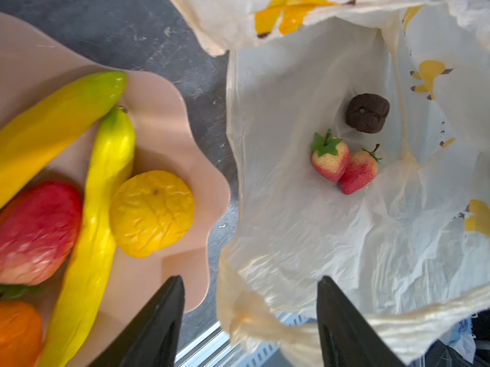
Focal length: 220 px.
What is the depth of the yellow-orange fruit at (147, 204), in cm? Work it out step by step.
Actual span ≈ 6.0 cm
Opposite edges: (134, 176), (167, 246)
Span in the image = √((167 − 134)² + (246 − 176)²) = 77 px
Distance = focal length × actual span / span in the image = 220 × 6.0 / 77 = 17.1 cm
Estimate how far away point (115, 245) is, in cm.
20.1
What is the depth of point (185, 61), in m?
0.230
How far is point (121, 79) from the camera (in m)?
0.155
